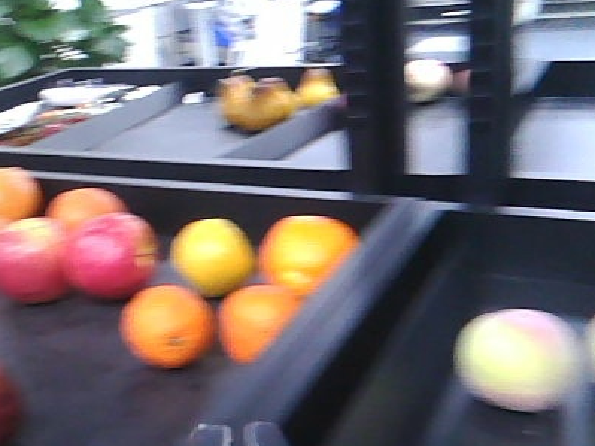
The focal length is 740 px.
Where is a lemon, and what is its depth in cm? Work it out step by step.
Pixel: (213, 255)
Endpoints: (187, 281), (240, 228)
Size in pixels = sqrt((240 - 187)^2 + (281 - 228)^2) = 75 px
Physical size ≈ 8.0 cm
Depth = focal length * physical size / size in pixels = 740 * 8.0 / 75 = 78.9 cm
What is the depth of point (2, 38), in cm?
269.3
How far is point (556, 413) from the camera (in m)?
0.571
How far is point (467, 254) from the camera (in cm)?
78.9
